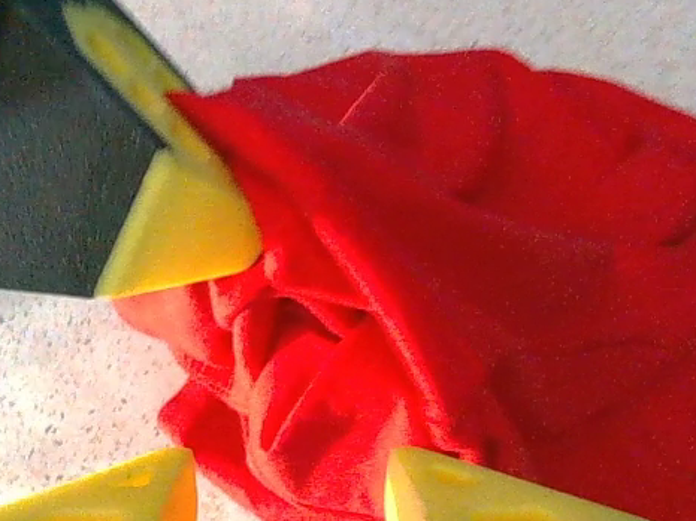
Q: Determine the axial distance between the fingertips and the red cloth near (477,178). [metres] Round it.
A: 0.21
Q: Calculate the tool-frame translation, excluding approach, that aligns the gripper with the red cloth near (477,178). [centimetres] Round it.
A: 10 to the right / 2 down
